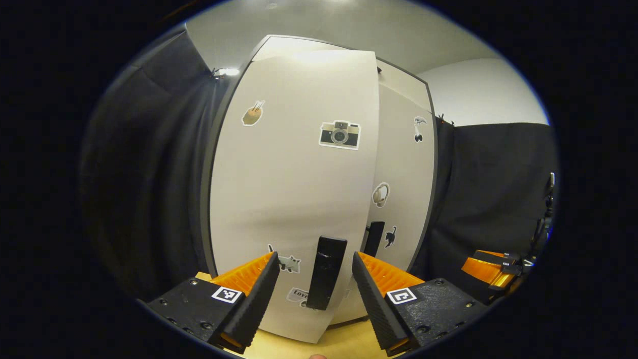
Using depth, how far is the spot at pixel (193, 169) from the spot at pixel (180, 224) in cm?
29.7 centimetres
Using depth, how far is the spot at pixel (425, 250) from the spot at pixel (438, 235) in cm?
13.9 centimetres
Using depth, how far is the spot at pixel (442, 151) from the spot at pixel (448, 210) in cm?
49.2 centimetres
between the spot at pixel (425, 250) and the spot at pixel (442, 151) which is further from camera
the spot at pixel (442, 151)
What's farther from the viewpoint: the spot at pixel (193, 169) or the spot at pixel (438, 235)?
the spot at pixel (438, 235)
Depth estimate for the spot at pixel (198, 260), please. Report lengths in cm.
57.0 centimetres
